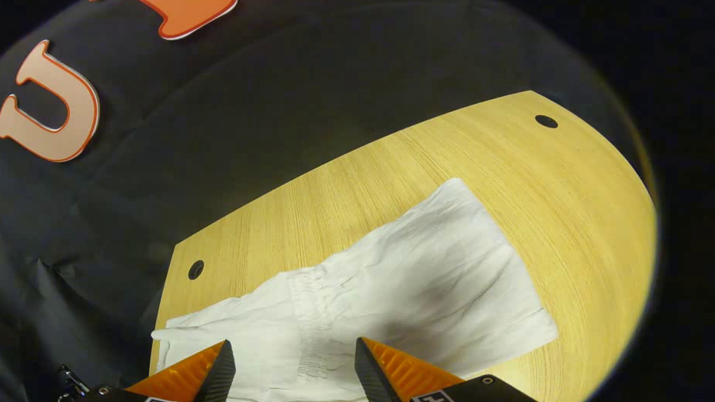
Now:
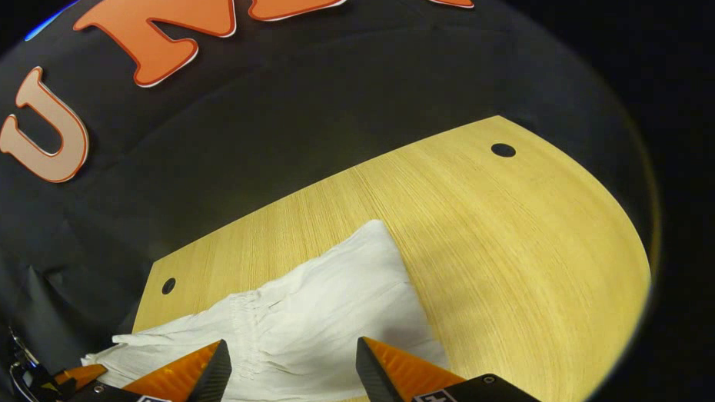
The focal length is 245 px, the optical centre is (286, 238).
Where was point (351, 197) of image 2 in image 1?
[406, 160]
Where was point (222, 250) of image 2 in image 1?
[259, 225]
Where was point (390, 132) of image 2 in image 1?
[438, 94]
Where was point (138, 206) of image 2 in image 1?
[159, 180]
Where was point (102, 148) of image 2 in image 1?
[116, 114]
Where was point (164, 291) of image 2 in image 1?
[191, 276]
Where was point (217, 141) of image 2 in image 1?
[256, 97]
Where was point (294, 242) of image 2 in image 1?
[350, 210]
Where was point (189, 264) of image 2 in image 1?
[219, 243]
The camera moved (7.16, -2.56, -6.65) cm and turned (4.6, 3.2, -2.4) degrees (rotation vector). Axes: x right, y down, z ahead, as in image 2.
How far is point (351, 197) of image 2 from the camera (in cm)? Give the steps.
Same point in image 1: (406, 160)
Lens distortion: too large to triangulate
Depth by eye ~ 47.3 cm
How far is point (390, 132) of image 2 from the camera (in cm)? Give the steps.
Same point in image 1: (438, 94)
Lens distortion: too large to triangulate
Depth by eye ~ 43.8 cm
